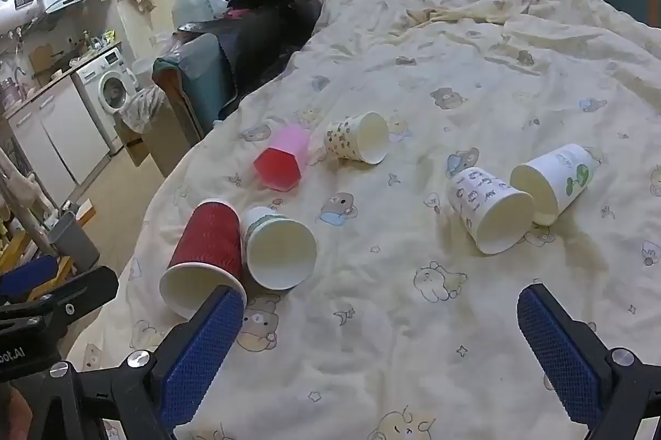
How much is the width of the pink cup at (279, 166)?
Around 5.6 centimeters across.
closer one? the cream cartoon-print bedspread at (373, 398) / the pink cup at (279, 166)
The cream cartoon-print bedspread sits closer.
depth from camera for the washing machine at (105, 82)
I'd estimate 193.9 centimeters.
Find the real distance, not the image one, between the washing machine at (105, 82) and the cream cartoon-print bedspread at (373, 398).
Around 302.0 centimeters.
